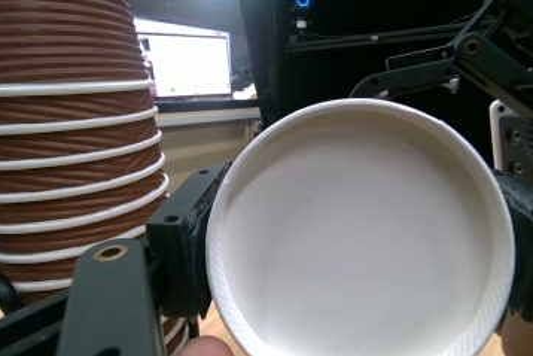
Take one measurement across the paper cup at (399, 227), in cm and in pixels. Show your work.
Real span ≈ 7.4 cm
Edges: (209, 227), (511, 227)
Apparent span = 511 − 209 = 302 px
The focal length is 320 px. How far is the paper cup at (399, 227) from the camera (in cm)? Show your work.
Distance = focal length × real span / apparent span = 320 × 7.4 / 302 = 7.8 cm
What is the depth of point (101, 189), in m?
0.142
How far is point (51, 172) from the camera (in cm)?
13.4
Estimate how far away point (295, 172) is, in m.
0.089
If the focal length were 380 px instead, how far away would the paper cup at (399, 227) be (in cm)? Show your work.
Distance = focal length × real span / apparent span = 380 × 7.4 / 302 = 9.3 cm
